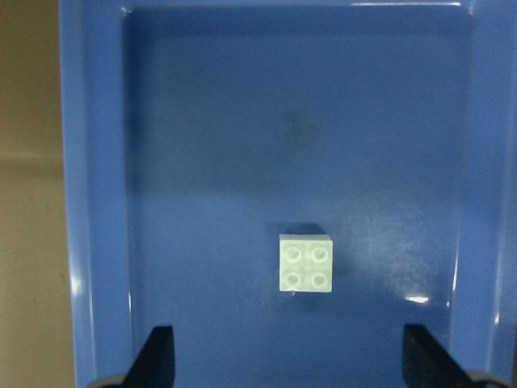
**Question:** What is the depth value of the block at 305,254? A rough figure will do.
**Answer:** It's about 24 centimeters away.

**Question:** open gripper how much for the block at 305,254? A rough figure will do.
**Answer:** Something like 3 centimeters.

